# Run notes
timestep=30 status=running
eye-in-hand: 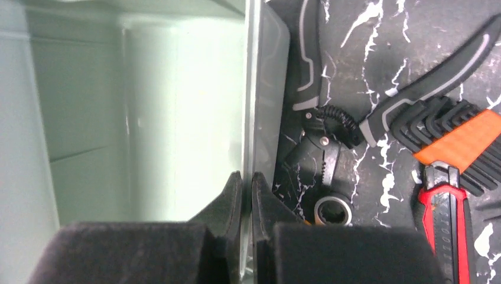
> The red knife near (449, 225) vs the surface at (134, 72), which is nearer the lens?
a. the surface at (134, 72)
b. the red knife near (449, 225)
b.
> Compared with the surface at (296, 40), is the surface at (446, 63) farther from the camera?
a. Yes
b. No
b.
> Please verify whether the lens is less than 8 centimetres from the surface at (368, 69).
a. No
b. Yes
a.
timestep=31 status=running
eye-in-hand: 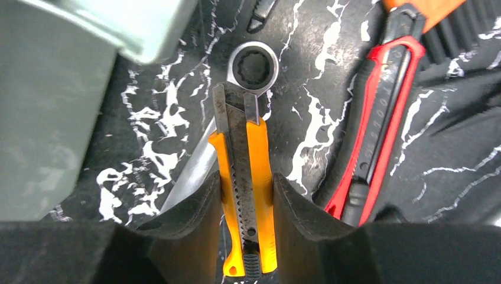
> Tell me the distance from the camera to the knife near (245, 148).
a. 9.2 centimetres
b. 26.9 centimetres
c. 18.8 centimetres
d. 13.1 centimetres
d.
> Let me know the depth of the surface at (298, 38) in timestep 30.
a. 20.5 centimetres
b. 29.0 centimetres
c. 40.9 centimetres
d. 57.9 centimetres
a.
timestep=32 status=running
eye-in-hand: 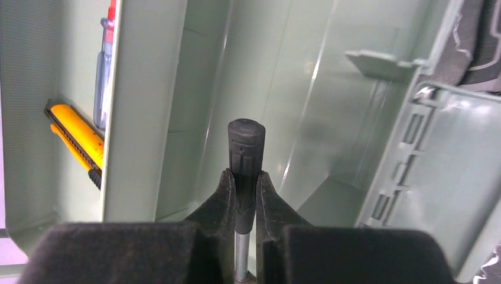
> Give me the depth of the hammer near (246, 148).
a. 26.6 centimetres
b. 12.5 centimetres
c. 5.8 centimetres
b.
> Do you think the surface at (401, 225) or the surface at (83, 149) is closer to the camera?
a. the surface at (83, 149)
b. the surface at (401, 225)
b.
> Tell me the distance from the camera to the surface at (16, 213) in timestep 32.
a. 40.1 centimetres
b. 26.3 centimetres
b.
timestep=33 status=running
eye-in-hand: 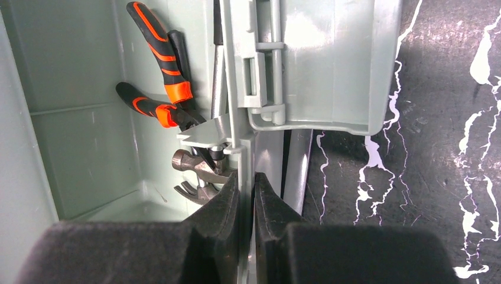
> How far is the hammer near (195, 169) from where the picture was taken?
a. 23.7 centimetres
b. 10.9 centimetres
a.
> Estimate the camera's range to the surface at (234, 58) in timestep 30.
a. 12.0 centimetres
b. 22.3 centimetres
b.
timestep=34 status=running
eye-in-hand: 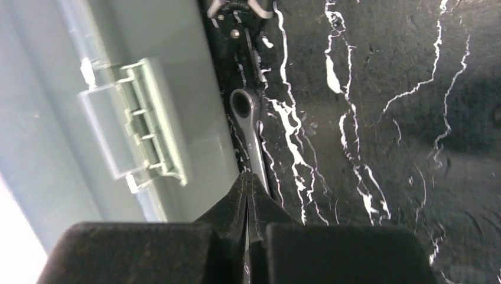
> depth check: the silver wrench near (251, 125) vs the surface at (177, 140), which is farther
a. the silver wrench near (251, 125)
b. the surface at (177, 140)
a.
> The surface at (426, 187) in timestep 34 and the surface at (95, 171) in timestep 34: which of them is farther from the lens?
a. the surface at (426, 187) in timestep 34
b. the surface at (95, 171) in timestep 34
b.
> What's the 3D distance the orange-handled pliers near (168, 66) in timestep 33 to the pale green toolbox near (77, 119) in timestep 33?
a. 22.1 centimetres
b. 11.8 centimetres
b.
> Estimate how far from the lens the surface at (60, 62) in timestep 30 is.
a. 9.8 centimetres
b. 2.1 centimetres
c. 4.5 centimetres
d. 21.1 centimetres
d.
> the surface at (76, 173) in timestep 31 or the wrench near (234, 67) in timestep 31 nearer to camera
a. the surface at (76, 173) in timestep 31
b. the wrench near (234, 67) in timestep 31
b.
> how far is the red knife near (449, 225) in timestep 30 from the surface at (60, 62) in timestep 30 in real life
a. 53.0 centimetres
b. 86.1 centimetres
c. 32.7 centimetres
c.
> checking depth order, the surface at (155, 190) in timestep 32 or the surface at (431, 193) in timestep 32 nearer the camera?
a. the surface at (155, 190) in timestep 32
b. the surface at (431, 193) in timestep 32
b.
